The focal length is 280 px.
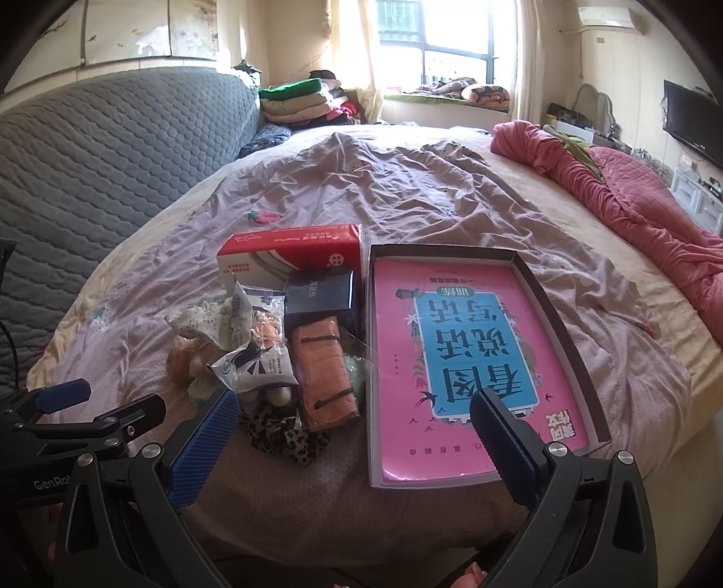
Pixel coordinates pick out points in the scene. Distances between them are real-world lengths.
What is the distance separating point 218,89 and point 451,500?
1.660 meters

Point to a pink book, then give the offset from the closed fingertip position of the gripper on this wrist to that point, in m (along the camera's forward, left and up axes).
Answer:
(452, 362), offset (0.137, -0.096, -0.017)

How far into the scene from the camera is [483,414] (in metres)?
0.091

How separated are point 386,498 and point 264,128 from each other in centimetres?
180.6

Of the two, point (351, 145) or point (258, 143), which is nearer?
point (351, 145)

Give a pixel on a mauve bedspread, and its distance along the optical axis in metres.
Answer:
[452, 204], 0.566 metres

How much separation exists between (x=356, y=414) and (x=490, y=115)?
3.281m

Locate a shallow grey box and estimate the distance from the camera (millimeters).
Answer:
[533, 281], 317 millimeters

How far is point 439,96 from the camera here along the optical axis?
222.9 cm

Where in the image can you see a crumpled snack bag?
(253, 362)

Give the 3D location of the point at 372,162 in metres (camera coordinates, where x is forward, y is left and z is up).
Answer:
(0.725, -0.045, 0.425)

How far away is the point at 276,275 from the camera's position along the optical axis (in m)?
0.315

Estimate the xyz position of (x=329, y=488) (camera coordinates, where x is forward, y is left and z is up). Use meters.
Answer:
(0.189, 0.021, -0.142)

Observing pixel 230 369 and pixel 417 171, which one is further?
pixel 417 171

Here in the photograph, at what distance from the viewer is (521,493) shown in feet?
0.190

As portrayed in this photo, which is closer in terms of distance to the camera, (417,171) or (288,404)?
(288,404)

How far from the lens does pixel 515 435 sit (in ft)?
0.231

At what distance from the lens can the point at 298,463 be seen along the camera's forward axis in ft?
0.663

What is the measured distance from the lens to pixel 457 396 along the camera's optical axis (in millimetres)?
239

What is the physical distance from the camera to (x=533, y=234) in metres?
0.452

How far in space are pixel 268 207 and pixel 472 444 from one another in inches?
23.16

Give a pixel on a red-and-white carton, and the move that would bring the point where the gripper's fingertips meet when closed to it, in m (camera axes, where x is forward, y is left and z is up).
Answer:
(294,251), offset (0.172, 0.070, 0.101)
